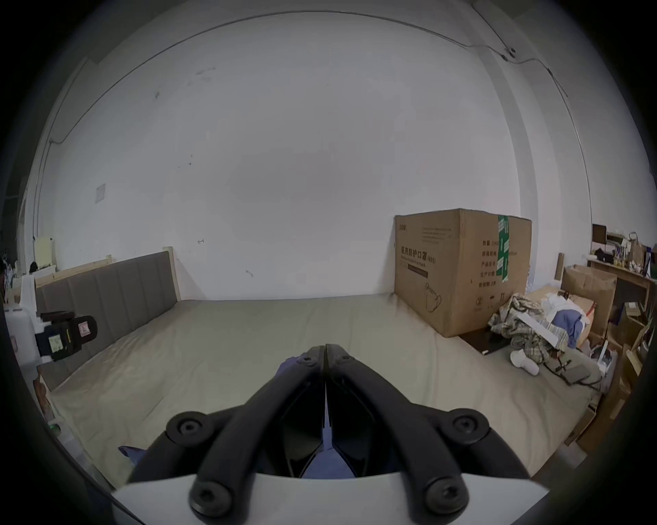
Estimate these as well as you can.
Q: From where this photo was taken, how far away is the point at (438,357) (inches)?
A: roughly 20.8 inches
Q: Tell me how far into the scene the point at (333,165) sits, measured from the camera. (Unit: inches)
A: roughly 41.5 inches
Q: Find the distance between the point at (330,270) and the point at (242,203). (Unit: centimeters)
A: roughly 67.9 centimeters
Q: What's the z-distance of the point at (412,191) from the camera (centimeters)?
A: roughly 110.4 centimeters
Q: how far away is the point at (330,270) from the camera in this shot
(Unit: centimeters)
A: roughly 117.3 centimeters
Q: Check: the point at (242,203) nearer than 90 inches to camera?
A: yes
